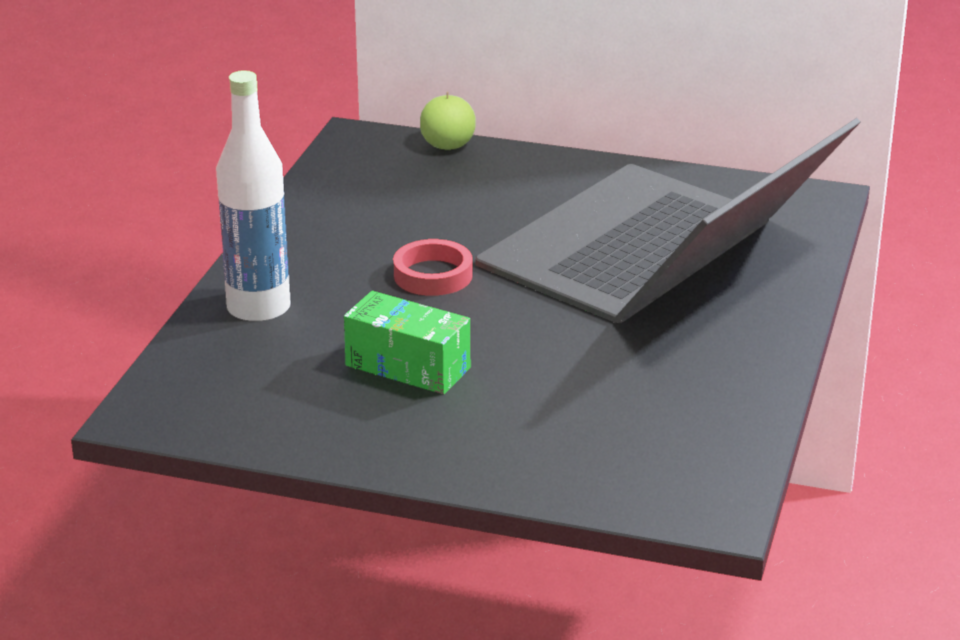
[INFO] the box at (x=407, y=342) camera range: 2.31 m
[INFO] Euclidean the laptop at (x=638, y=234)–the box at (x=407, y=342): 0.43 m
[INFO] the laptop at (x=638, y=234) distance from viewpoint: 2.61 m
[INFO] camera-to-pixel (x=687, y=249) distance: 2.35 m
